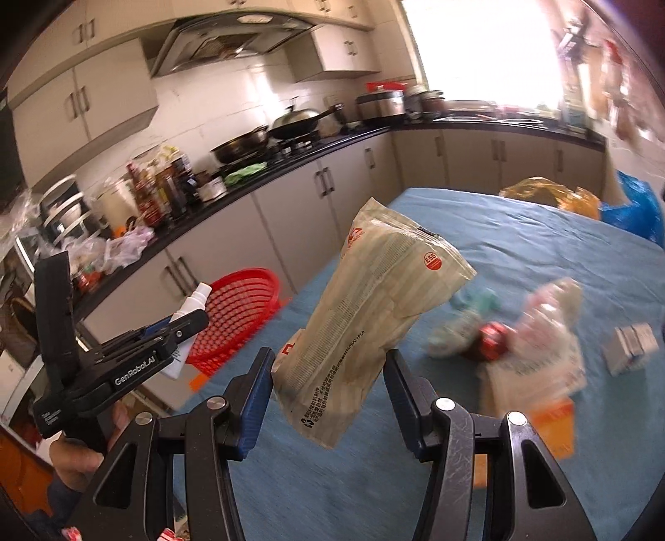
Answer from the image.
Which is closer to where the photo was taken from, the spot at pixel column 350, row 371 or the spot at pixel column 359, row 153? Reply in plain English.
The spot at pixel column 350, row 371, by the look of it.
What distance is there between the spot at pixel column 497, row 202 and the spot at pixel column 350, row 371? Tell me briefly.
Best guess: 512 millimeters.
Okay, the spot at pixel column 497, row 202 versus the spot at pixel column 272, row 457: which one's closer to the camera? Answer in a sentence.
The spot at pixel column 272, row 457 sits closer.
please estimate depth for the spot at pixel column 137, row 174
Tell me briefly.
Roughly 680 millimeters.
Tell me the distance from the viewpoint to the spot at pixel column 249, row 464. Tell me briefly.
Close to 179 millimeters.
